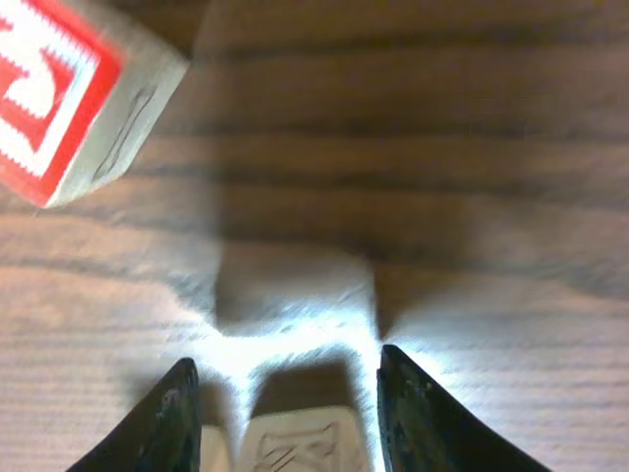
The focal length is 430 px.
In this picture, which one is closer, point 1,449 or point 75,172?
point 75,172

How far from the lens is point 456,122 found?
0.298ft

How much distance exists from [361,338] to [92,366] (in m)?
0.076

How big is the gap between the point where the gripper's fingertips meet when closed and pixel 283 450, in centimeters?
3.0

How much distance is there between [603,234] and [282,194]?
0.070m

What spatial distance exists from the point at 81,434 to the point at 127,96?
108 mm

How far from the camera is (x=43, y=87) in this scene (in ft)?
0.209

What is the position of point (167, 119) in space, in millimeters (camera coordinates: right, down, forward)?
(-34, -26, 94)

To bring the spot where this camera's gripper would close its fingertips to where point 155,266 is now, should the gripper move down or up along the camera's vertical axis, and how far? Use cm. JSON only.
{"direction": "up", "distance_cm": 2.7}

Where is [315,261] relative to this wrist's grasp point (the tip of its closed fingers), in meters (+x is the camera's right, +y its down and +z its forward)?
(0.009, -0.028, 0.008)

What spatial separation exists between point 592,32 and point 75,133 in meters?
0.096

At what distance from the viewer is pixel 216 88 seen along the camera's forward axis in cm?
9.1

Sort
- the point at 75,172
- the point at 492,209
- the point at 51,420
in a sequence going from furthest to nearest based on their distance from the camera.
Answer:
the point at 51,420
the point at 492,209
the point at 75,172

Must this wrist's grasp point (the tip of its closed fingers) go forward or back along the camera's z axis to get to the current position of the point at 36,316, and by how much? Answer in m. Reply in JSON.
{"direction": "forward", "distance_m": 0.018}

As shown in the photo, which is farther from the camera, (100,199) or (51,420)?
(51,420)

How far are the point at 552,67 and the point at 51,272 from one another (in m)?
0.126

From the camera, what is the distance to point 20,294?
111mm

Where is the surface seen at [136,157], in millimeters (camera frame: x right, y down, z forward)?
(-42, -18, 97)

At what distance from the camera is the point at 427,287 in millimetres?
102

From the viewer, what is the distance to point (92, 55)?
62 millimetres

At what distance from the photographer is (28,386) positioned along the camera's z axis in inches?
4.73

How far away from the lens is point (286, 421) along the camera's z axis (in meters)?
0.116

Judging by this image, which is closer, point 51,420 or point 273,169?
point 273,169

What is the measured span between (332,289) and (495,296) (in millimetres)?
38

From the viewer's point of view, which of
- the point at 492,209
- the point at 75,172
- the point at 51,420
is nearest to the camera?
the point at 75,172

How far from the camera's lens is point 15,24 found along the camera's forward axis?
0.200ft

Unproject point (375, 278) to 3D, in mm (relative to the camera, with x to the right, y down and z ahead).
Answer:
(14, 10, 102)
